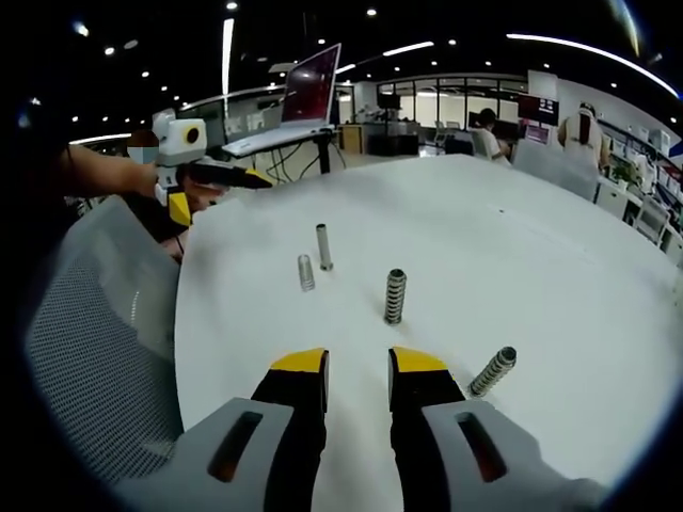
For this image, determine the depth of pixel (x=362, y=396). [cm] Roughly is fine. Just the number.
14
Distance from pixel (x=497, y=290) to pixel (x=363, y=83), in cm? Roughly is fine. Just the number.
658
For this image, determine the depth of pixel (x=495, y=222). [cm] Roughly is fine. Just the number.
36
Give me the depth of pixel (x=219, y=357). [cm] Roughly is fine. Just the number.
17
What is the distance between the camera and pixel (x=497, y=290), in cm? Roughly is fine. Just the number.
22
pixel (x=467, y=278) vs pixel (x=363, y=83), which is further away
pixel (x=363, y=83)
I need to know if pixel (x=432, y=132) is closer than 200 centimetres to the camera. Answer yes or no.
no
